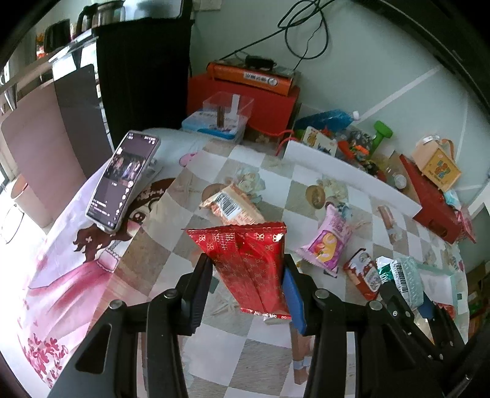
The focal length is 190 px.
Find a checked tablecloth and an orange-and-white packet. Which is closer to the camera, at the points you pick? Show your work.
Checked tablecloth: pixel (245, 342), depth ~ 17.4 cm
Orange-and-white packet: pixel (232, 205), depth ~ 23.8 cm
Comparison: 17.4 < 23.8
Closer to the camera: checked tablecloth
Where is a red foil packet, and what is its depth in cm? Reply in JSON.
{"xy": [245, 263], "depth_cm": 10.7}
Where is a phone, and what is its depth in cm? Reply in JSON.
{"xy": [122, 181], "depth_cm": 23.6}
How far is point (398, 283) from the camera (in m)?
0.124
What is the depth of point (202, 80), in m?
0.422
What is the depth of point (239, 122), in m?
0.434
